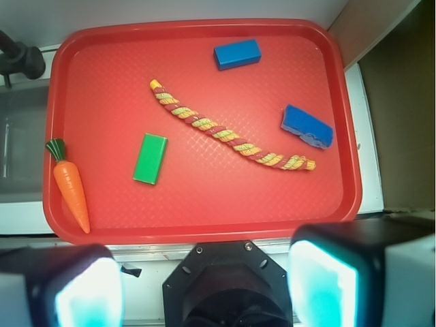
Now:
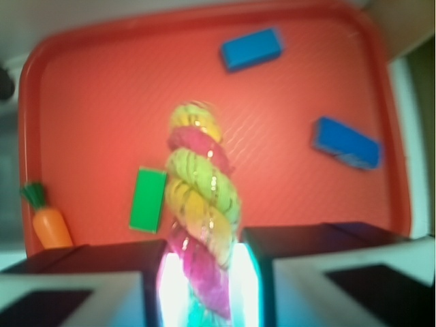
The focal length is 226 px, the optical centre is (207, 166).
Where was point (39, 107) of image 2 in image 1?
[68, 83]
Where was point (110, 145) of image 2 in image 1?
[123, 117]
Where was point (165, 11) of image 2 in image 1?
[175, 20]
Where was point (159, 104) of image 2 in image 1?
[164, 88]
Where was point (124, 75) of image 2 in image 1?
[139, 65]
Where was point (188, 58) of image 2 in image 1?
[190, 57]
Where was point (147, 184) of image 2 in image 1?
[151, 146]
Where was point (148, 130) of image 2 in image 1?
[155, 107]
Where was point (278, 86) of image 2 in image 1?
[257, 81]
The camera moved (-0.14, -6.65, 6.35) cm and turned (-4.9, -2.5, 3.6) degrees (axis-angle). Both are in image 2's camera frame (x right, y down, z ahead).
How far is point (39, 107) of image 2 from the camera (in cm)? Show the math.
Match in image 1: (68, 83)
Lens distortion: too large to triangulate
Estimated depth: about 25.4 cm
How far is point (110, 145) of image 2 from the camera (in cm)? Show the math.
Match in image 1: (123, 117)
Lens distortion: small
With the camera's turn undone = (123, 117) rotated by (4.9, 2.5, -3.6) degrees = (129, 102)
Shift in y = 102 - 145 = -43 px
Pixels from centre = 102 - 166 = -64 px
Depth = (focal length * move down - pixels from centre * move ahead) / shift = (226 * (-6.65) - (-64) * 6.35) / (-43) = (-1502.9 - (-406.4)) / (-43) = -1096.5 / (-43) = 25.5 cm
